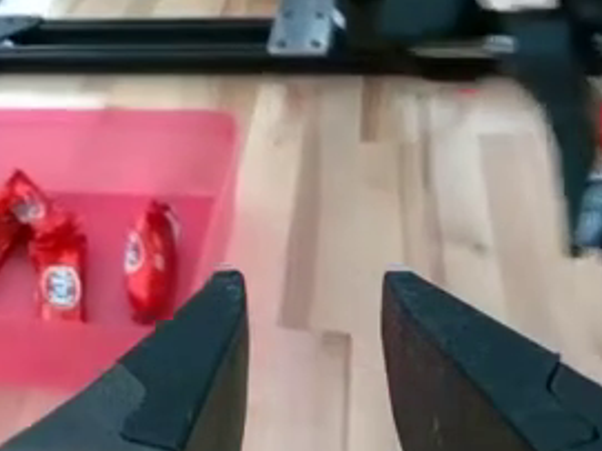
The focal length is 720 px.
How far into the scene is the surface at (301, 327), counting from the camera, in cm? 42.4 centimetres
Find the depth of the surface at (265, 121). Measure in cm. 57.9 centimetres
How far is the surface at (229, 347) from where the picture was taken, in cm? 8.0 centimetres
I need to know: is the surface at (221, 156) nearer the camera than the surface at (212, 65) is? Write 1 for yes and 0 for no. 1
